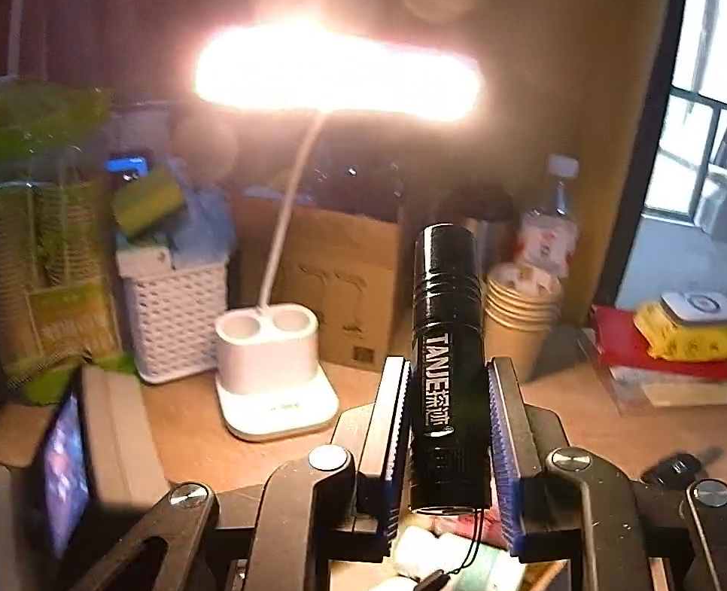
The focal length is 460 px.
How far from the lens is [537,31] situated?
392 mm

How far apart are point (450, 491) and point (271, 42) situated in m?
0.20

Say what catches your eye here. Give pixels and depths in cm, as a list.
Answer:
- black flashlight (446, 358): 11.7 cm
- key (679, 467): 32.2 cm

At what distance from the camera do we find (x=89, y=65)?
0.47 metres

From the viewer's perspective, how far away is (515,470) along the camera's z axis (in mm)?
77

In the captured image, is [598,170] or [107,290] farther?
[598,170]

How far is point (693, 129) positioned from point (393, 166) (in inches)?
88.89

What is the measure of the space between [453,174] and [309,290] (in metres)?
0.20

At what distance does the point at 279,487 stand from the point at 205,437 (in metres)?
0.34

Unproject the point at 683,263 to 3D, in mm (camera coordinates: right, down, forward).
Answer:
(1552, -125, 1877)

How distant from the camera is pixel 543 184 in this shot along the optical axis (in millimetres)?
450

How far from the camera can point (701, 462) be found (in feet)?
1.11

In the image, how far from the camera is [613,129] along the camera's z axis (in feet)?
1.33

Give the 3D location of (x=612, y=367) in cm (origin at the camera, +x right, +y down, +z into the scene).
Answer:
(27.4, 8.6, 46.4)

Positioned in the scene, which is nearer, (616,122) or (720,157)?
(616,122)

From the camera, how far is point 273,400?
0.41m

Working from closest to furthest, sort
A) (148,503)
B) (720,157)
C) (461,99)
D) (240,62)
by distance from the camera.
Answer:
(148,503) → (240,62) → (461,99) → (720,157)

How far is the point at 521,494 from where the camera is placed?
0.07 metres
